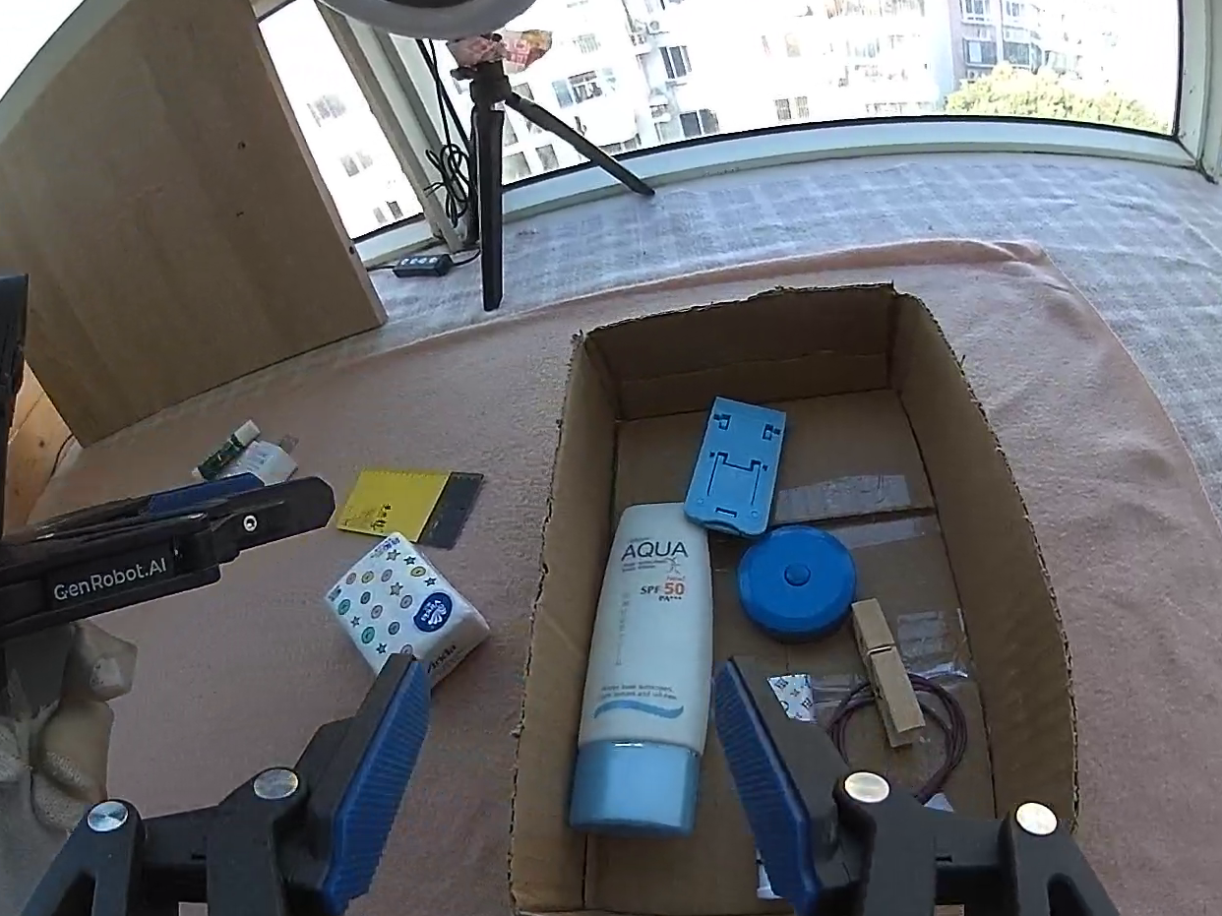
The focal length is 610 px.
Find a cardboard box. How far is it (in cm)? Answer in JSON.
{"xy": [1015, 519], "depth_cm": 16.9}
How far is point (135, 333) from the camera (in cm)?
52.5
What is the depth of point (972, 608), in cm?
20.1
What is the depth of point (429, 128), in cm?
46.3
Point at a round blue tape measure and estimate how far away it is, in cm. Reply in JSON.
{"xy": [798, 580], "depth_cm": 23.1}
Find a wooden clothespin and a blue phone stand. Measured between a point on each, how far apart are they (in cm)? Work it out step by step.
Wooden clothespin: pixel (886, 659), depth ≈ 19.6 cm
Blue phone stand: pixel (739, 467), depth ≈ 26.7 cm
Difference across the image ≈ 8.4 cm
Depth difference = 26.7 − 19.6 = 7.1 cm
Distance = √(difference across the image² + depth difference²) = √(8.4² + 7.1²) = 11.0 cm
